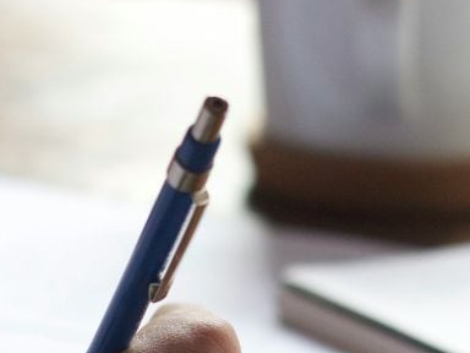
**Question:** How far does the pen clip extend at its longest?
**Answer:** close to 0.033 m

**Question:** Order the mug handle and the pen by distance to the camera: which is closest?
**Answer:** Looks like the pen.

